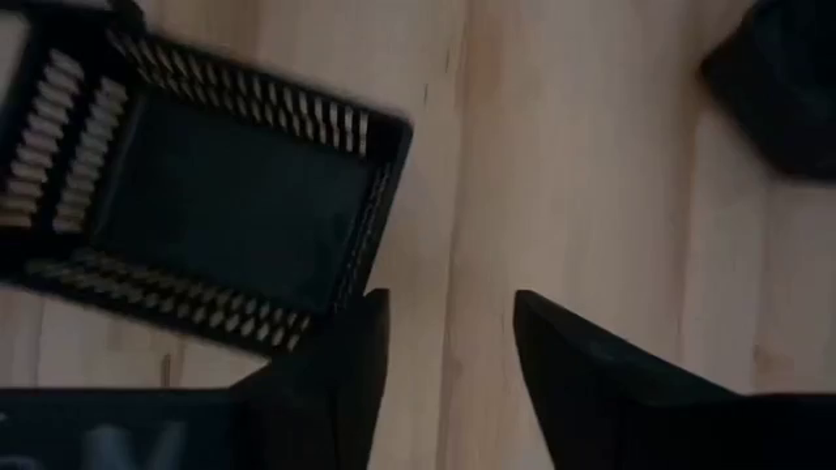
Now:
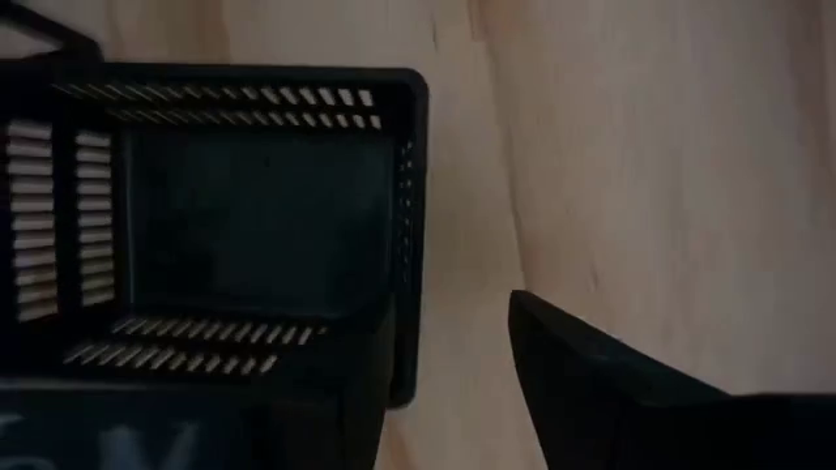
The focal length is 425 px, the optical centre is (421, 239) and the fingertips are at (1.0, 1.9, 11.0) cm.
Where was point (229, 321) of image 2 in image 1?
[182, 277]
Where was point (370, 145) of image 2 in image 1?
[350, 166]
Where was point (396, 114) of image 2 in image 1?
[379, 148]
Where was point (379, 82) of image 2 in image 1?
[380, 115]
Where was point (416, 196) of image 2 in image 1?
[380, 214]
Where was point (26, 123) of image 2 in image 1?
[65, 57]
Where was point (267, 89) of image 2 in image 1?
[287, 94]
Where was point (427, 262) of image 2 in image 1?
[375, 267]
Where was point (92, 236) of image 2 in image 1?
[83, 170]
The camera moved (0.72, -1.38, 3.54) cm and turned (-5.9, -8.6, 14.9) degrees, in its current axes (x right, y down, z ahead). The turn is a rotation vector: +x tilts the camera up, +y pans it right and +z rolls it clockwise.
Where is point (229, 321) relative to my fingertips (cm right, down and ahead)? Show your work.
In image 1: (182, 277)
Lens distortion: small
Without the rotation = (182, 277) rotated by (5.9, 8.6, -14.9) degrees = (272, 280)
Shift in x = 272 - 229 = 43 px
Pixels from centre = 272 - 421 = -149 px
Depth = (focal length * move right - pixels from centre * move ahead) / shift = (425 * 0.72 - (-149) * 3.54) / 43 = (306 - (-527.46)) / 43 = 833.46 / 43 = 19.4 cm
Right of the camera = (x - centre x) * depth / focal length = (229 - 421) * 19.4 / 425 = -8.8 cm
Down from the camera = (y - centre y) * depth / focal length = (321 - 239) * 19.4 / 425 = 3.7 cm
Offset = (right, down, depth) - fingertips = (-8.8, 3.7, 19.4) - (1.0, 1.9, 11.0) = (-9.8, 1.8, 8.4) cm
Between the fingers? no
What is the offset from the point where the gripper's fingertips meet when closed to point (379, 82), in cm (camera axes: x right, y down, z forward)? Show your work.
In image 1: (380, 115)
Lens distortion: small
Without the rotation = (380, 115) rotated by (5.9, 8.6, -14.9) degrees = (406, 75)
Shift in x = 406 - 379 = 27 px
Pixels from centre = 406 - 421 = -15 px
Depth = (focal length * move right - pixels from centre * move ahead) / shift = (425 * 0.72 - (-15) * 3.54) / 27 = (306 - (-53.1)) / 27 = 359.1 / 27 = 13.3 cm
Right of the camera = (x - centre x) * depth / focal length = (379 - 421) * 13.3 / 425 = -1.3 cm
Down from the camera = (y - centre y) * depth / focal length = (82 - 239) * 13.3 / 425 = -4.9 cm
Offset = (right, down, depth) - fingertips = (-1.3, -4.9, 13.3) - (1.0, 1.9, 11.0) = (-2.3, -6.8, 2.3) cm
Between the fingers? no
